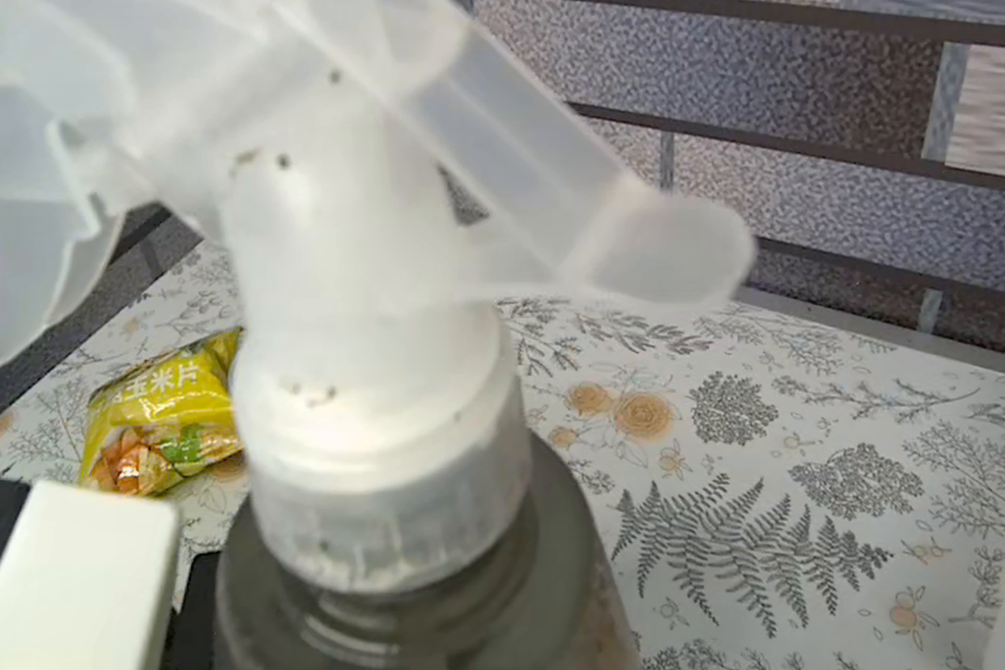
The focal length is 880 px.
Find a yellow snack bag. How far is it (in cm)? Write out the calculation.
Pixel: (164, 427)
Opposite edges: (140, 365), (191, 476)
Size in the image = sqrt((191 - 140)^2 + (476 - 365)^2) = 122 px
Physical size ≈ 8.7 cm
Distance = focal length * physical size / size in the image = 880 * 8.7 / 122 = 62.8 cm
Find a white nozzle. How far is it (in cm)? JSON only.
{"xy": [207, 55], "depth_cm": 7.3}
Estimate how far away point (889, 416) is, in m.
0.58
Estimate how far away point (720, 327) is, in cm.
66.0
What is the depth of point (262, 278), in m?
0.08
